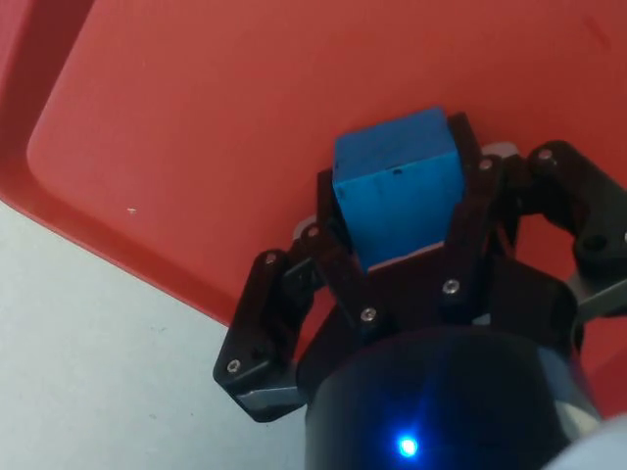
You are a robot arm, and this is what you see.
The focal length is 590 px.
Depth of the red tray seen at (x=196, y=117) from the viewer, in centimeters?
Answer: 27.7 centimeters
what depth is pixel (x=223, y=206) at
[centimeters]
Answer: 30.1 centimeters
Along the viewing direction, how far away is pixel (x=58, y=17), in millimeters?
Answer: 244 millimeters
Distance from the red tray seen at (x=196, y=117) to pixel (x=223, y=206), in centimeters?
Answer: 4.7 centimeters
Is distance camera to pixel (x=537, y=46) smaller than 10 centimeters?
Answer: No
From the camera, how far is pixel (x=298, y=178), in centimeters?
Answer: 29.0 centimeters
